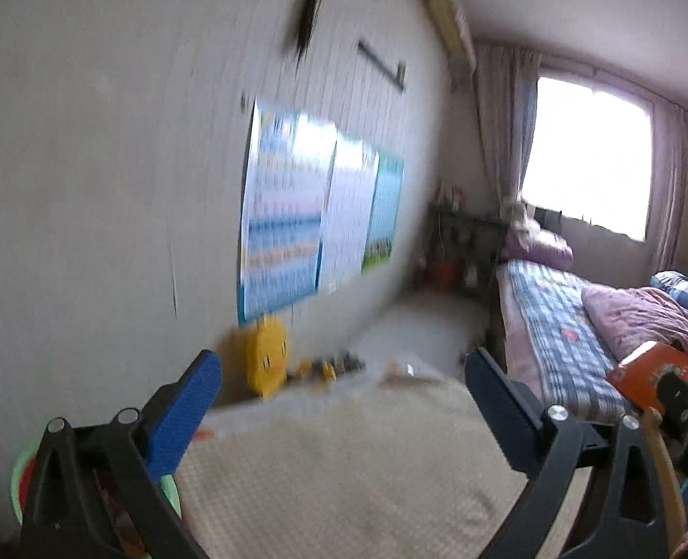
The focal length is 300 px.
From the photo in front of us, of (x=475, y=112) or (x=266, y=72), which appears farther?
(x=475, y=112)

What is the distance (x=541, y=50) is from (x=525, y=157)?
109.1 centimetres

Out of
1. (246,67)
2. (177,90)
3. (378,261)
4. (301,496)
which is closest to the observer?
(301,496)

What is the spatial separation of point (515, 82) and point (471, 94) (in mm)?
472

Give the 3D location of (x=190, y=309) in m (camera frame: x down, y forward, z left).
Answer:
(0.072, 0.620, 0.350)

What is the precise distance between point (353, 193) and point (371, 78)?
1.631 feet

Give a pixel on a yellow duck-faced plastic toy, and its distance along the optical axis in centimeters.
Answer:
[266, 353], 78.6 centimeters

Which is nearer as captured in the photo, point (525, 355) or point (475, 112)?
point (525, 355)

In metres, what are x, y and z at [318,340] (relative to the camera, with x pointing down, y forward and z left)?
(0.252, 1.232, 0.107)

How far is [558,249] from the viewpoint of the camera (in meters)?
1.855

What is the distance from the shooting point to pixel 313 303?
1119 millimetres

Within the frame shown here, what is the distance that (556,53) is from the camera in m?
1.546

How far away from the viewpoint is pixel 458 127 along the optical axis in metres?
2.401

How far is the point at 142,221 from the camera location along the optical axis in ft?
1.506

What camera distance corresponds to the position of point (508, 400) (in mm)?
77

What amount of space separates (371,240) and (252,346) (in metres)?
0.884

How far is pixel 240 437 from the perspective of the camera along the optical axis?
373 millimetres

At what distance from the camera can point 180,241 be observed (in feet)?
1.807
